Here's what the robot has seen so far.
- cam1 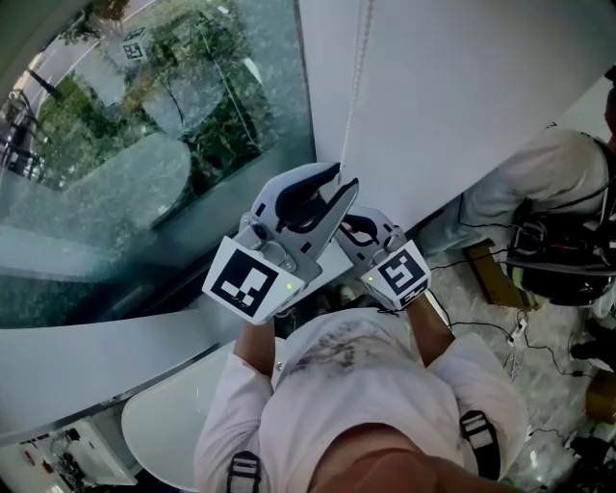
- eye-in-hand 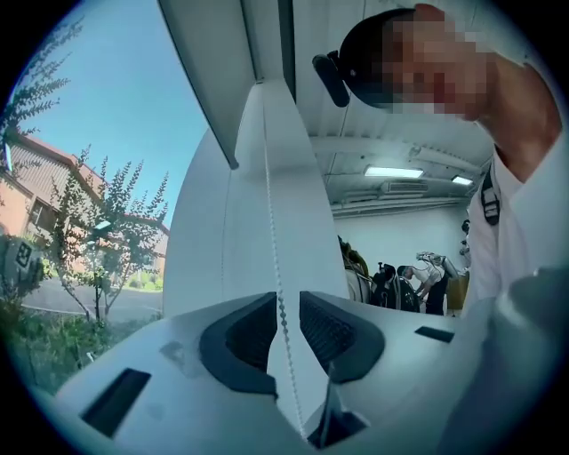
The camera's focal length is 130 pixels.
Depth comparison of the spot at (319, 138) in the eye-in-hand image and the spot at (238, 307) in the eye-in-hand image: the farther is the spot at (319, 138) in the eye-in-hand image.
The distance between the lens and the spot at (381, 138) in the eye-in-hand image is 135 cm.
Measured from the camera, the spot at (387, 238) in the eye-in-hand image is 247 cm away.
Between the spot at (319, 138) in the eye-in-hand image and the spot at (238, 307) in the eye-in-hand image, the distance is 178 cm.
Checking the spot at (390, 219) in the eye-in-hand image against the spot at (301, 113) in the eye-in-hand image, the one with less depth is the spot at (301, 113) in the eye-in-hand image.
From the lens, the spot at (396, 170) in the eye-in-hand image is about 151 cm away.
